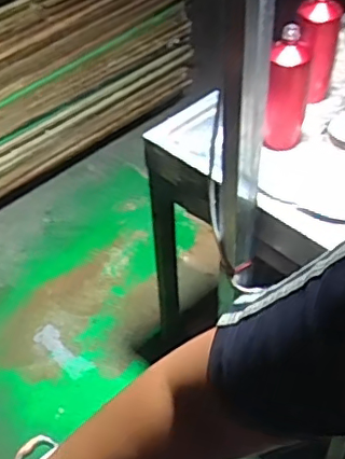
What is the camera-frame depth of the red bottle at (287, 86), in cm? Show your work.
Edge pixels: (293, 22), (281, 151)
Physical size across the view ≈ 22.7 cm
Size in the image = √((293 - 281)² + (151 - 22)²) = 130 px
Focal length ≈ 620 px
Depth = focal length · physical size / size in the image = 620 · 22.7 / 130 = 108.3 cm
